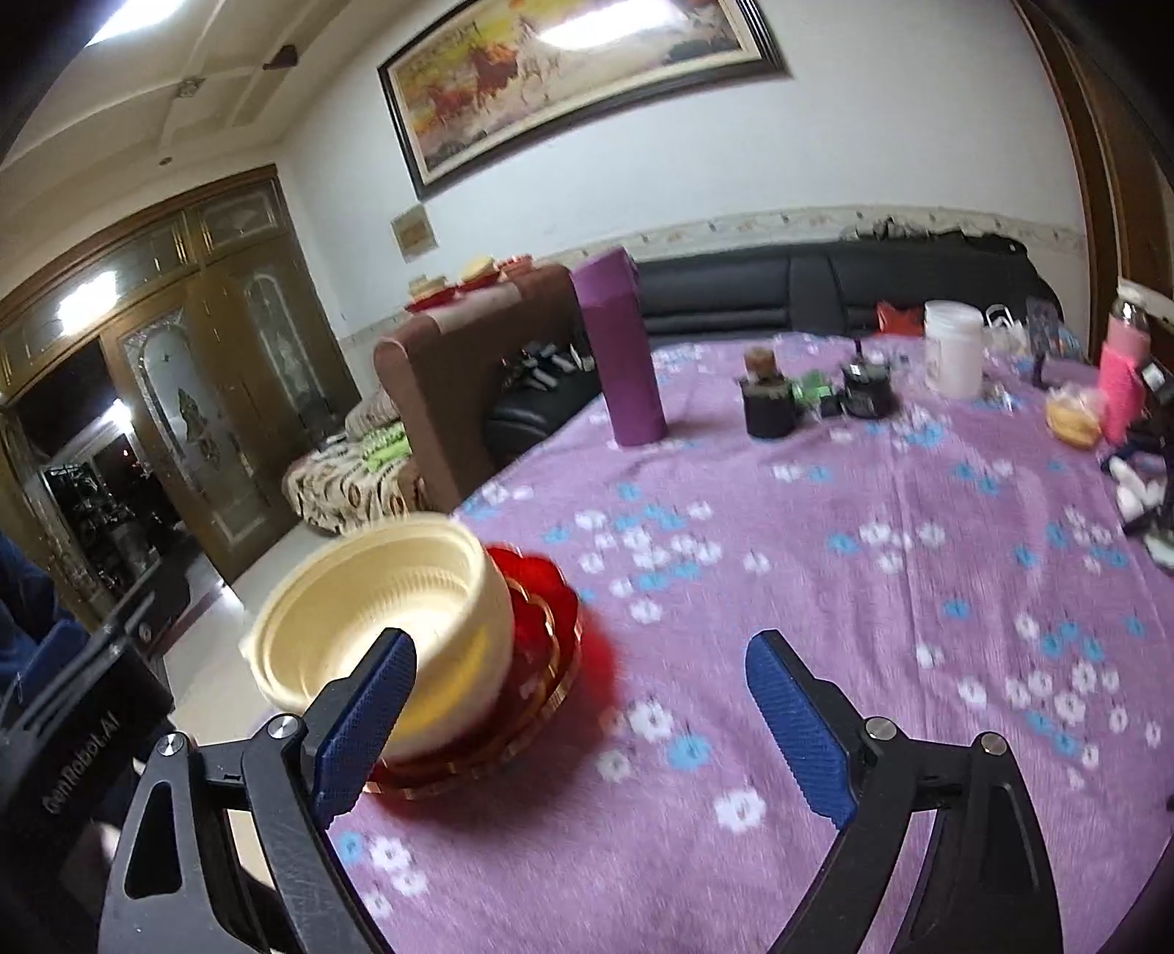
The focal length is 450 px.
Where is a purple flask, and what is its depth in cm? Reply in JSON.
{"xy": [624, 352], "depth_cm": 45.9}
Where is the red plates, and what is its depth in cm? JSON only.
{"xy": [542, 630], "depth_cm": 27.7}
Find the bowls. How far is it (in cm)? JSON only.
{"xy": [388, 594], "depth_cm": 27.4}
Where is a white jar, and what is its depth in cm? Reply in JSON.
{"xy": [953, 352], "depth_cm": 37.1}
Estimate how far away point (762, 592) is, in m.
0.288
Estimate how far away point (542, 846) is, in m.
0.182
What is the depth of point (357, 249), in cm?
236.3
